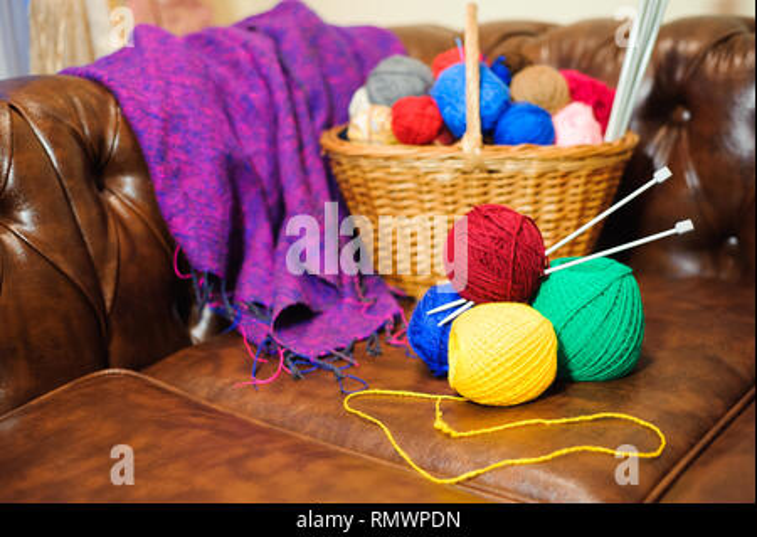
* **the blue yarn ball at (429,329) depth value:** 1007 mm
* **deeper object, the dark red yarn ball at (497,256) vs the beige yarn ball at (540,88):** The beige yarn ball
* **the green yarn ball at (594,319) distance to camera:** 966 mm
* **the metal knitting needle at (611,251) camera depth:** 1004 mm
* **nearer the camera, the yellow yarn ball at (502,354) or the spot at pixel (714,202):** The yellow yarn ball at (502,354)
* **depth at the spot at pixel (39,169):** 1023 mm
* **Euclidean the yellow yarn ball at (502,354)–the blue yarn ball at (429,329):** 102 mm
